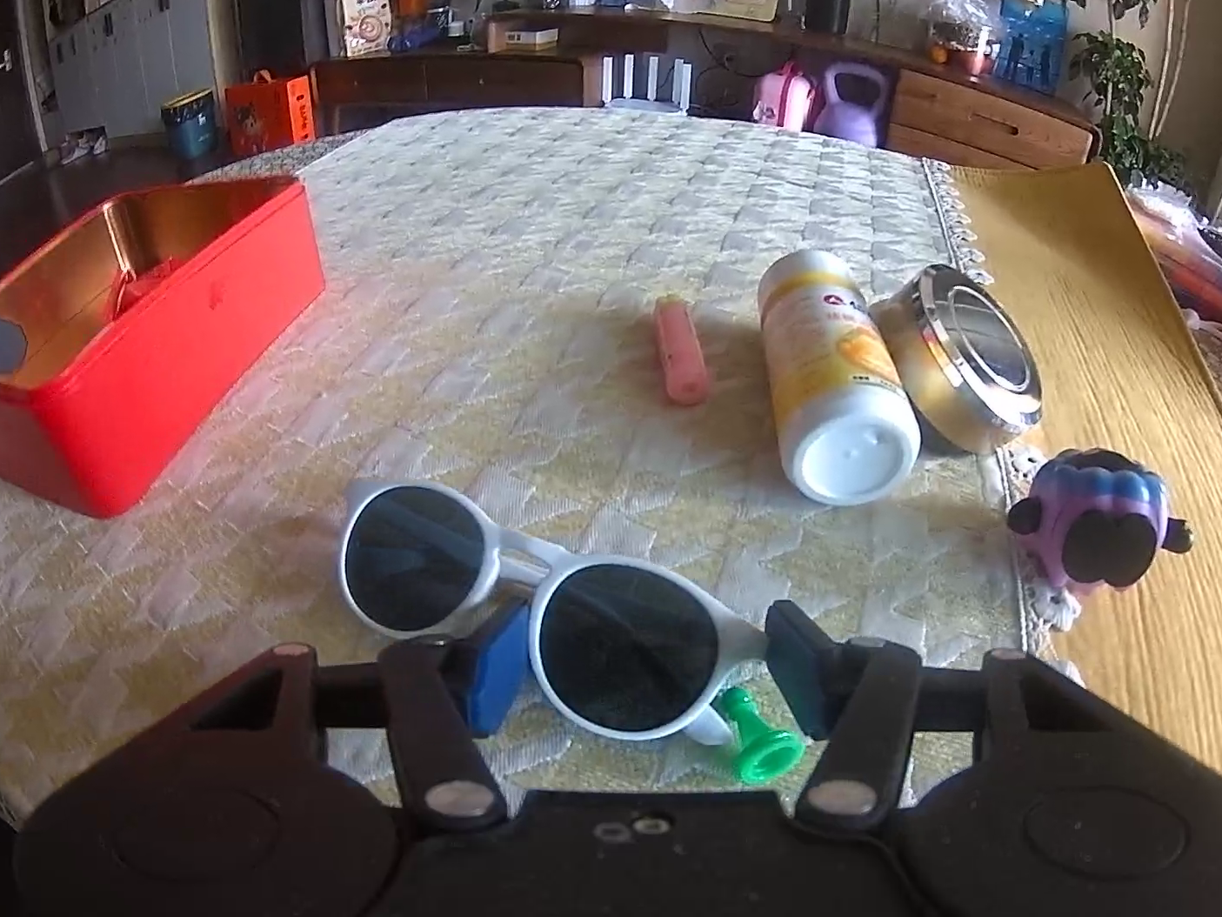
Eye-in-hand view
If the yellow-and-white bottle seen at (843, 415) tows the purple toy seen at (1094, 521) behind it, which way is the pair heading in the image, right or left?
Answer:
Left
Which way does the purple toy seen at (1094, 521) travel if it's shoved inward, toward the photo's middle, right or left?
Answer:
Left
Hooking the yellow-and-white bottle seen at (843, 415) and towing it rightward across the picture would take it which way, toward the centre or away from the centre?
Answer:
Away from the centre
